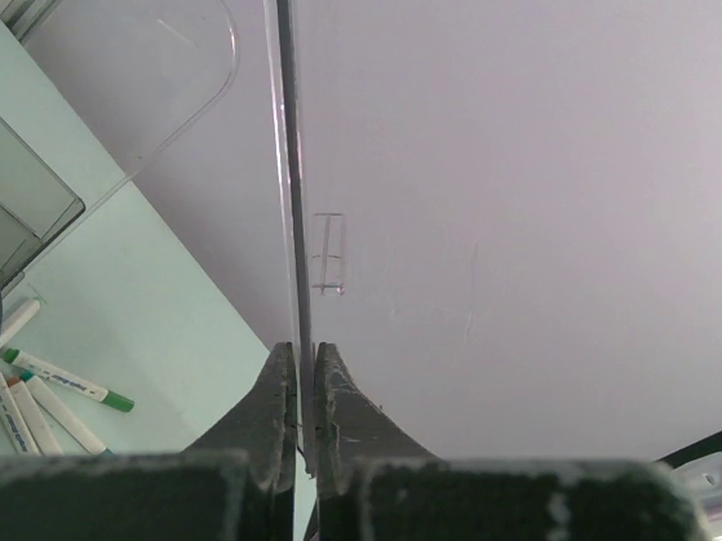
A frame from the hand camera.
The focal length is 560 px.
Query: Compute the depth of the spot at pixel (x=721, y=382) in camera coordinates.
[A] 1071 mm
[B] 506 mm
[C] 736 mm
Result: C
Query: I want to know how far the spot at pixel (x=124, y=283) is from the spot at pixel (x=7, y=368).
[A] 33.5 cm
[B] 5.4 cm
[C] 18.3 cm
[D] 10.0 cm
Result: C
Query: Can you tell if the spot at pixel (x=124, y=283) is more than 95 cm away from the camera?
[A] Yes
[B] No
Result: B
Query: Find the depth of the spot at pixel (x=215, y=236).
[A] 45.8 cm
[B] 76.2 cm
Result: B
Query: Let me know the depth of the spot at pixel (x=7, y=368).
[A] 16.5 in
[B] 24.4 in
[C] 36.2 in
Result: A
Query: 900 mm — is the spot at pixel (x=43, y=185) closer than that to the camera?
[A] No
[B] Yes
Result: B
